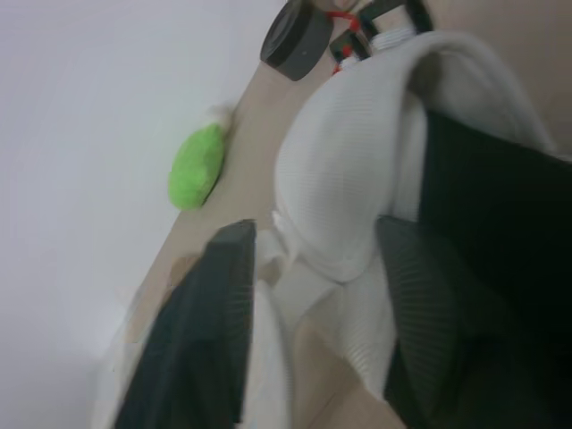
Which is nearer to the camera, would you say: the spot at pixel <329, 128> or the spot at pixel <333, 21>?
the spot at pixel <329, 128>
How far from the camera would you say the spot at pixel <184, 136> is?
0.463 m
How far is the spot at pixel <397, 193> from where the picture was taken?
0.103 m
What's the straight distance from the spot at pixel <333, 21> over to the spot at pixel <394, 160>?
0.282 m
